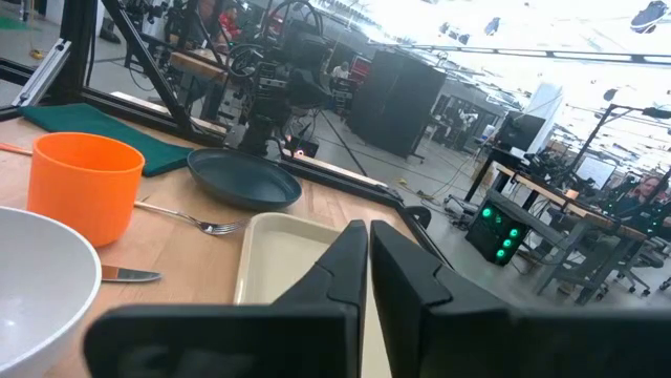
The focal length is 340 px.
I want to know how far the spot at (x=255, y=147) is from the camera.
72.0cm
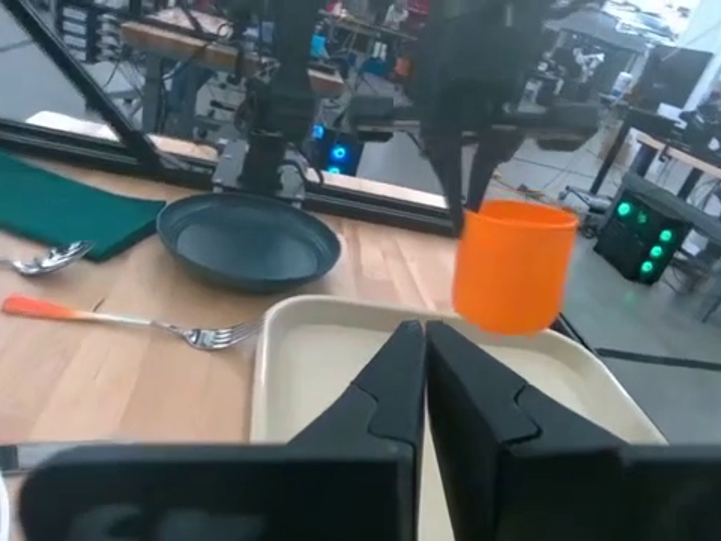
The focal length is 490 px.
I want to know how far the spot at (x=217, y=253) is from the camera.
52.6cm
